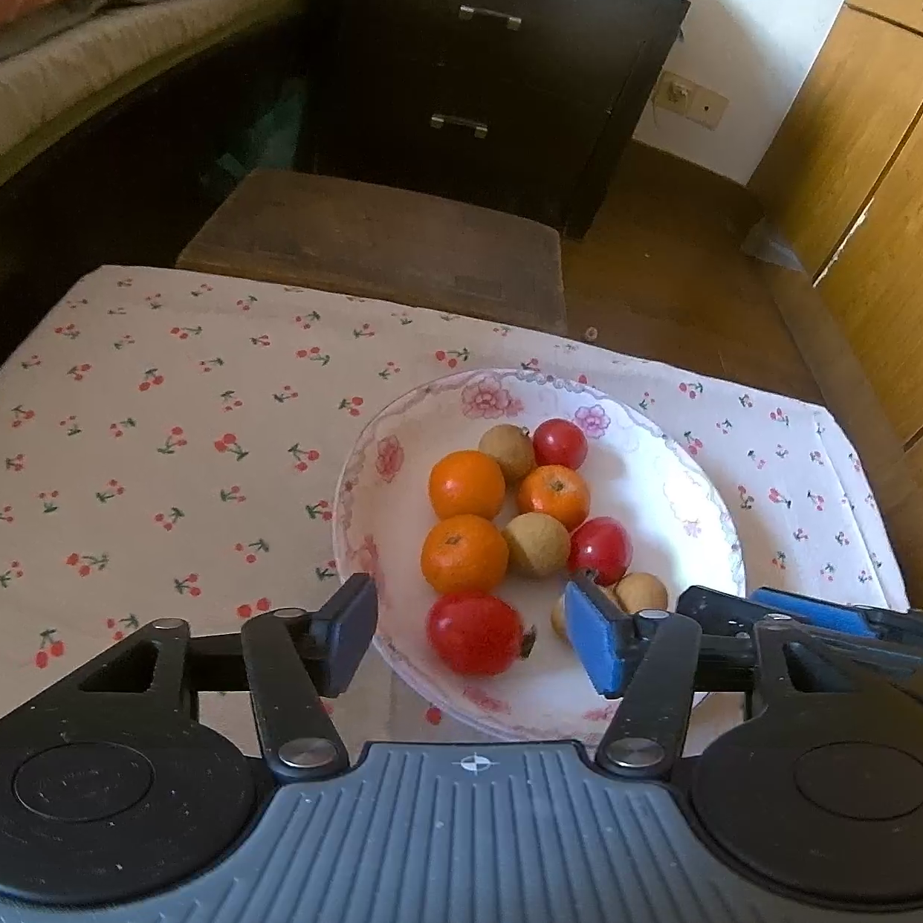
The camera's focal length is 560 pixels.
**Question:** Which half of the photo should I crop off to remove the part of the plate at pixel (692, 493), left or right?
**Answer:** right

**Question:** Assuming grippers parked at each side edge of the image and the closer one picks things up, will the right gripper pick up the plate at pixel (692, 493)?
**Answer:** yes

